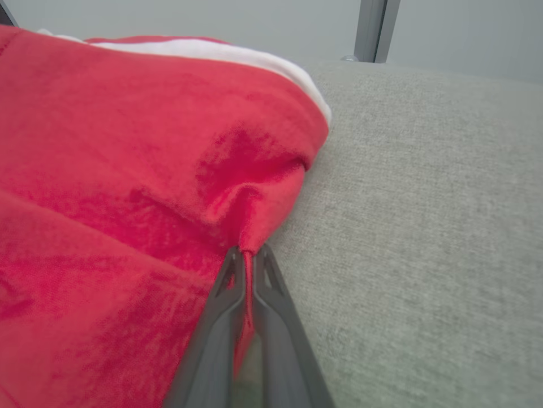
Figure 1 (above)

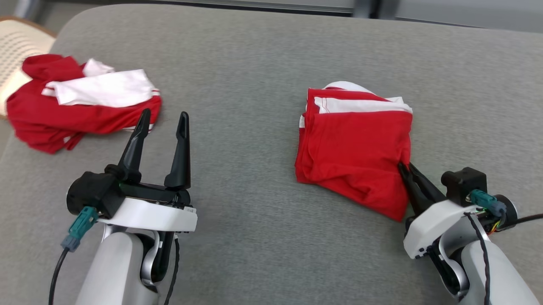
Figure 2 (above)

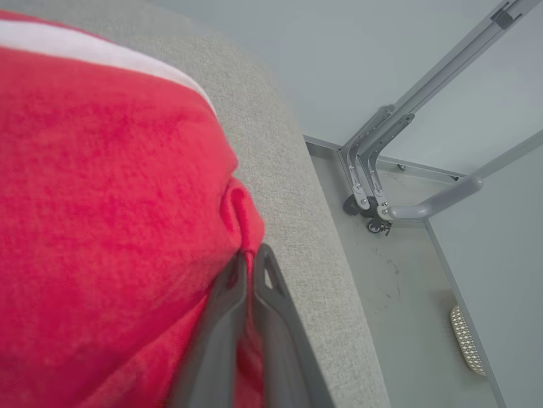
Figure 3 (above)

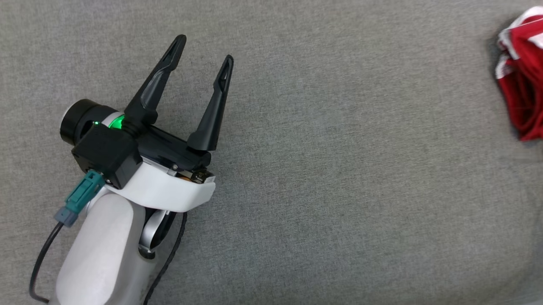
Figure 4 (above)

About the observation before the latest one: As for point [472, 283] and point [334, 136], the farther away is point [334, 136].
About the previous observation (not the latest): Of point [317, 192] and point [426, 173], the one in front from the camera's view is point [317, 192].
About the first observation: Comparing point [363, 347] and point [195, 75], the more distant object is point [195, 75].
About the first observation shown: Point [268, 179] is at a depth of 0.110 metres.
